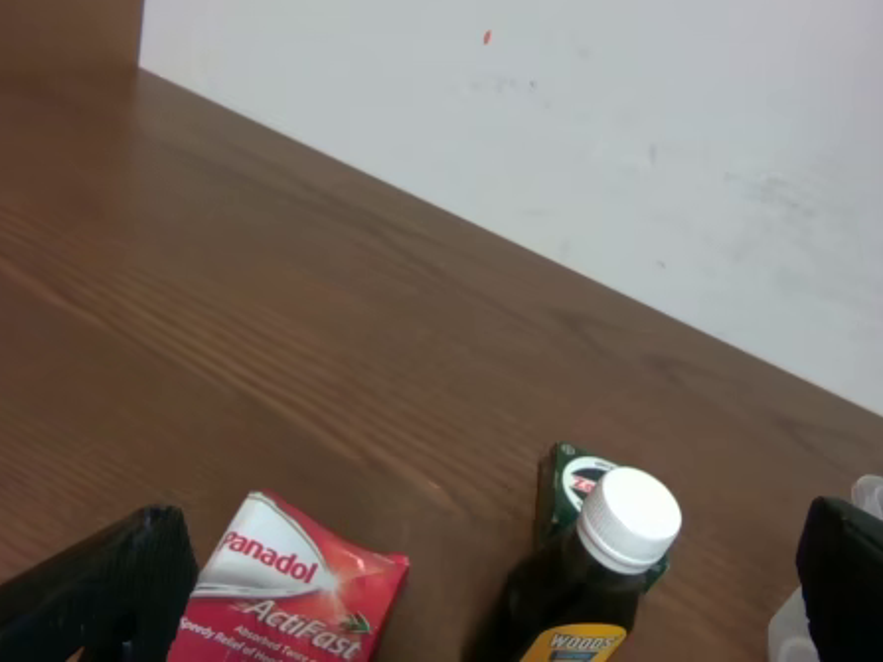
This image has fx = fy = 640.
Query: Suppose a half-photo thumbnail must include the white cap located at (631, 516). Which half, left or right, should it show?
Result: Right.
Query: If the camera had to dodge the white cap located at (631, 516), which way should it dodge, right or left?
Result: Left.
